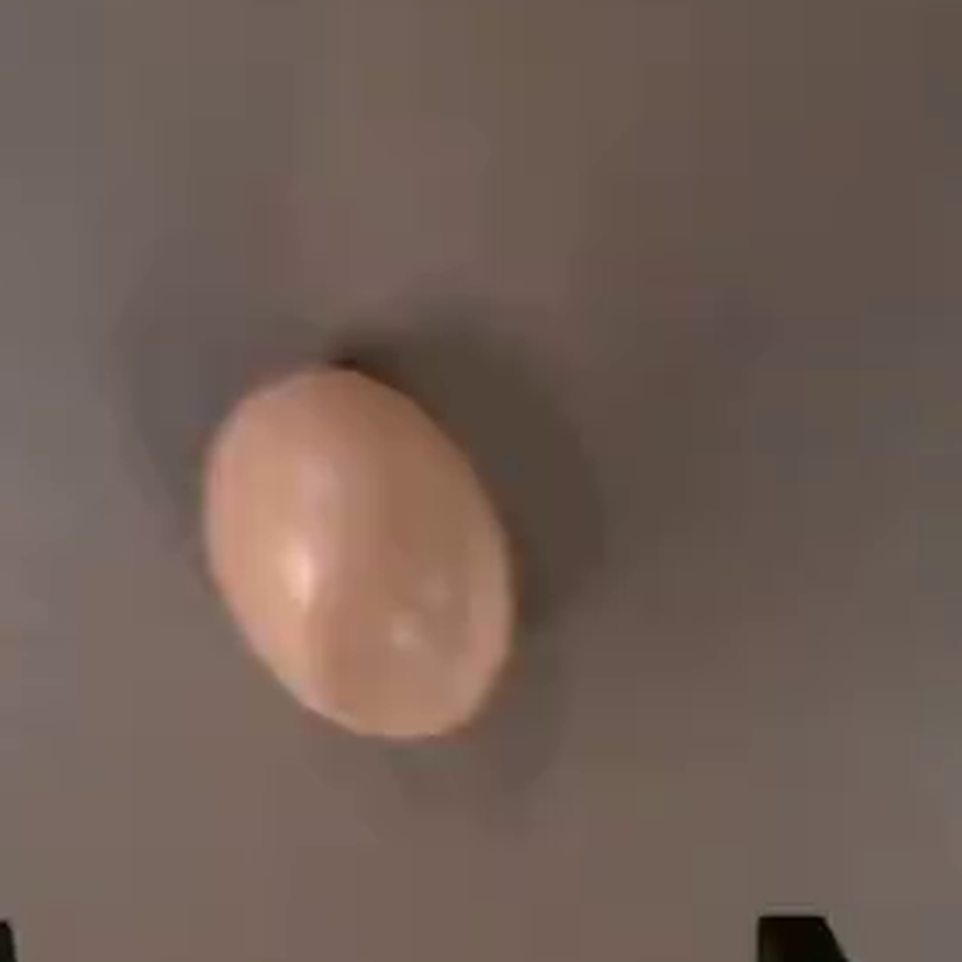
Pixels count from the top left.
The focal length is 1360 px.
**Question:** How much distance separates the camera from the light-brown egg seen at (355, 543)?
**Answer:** Roughly 19.7 centimetres from the viewpoint.

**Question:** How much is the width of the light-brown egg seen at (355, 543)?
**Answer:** Looks like 4.3 centimetres.

